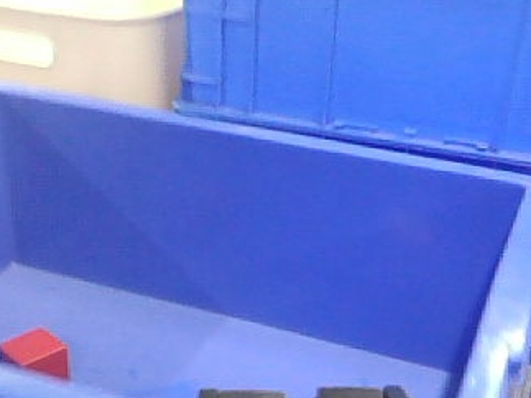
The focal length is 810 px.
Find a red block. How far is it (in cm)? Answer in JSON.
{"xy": [33, 349], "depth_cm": 57.2}
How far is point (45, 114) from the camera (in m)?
0.681
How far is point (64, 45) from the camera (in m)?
0.695
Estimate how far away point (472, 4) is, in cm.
58.6
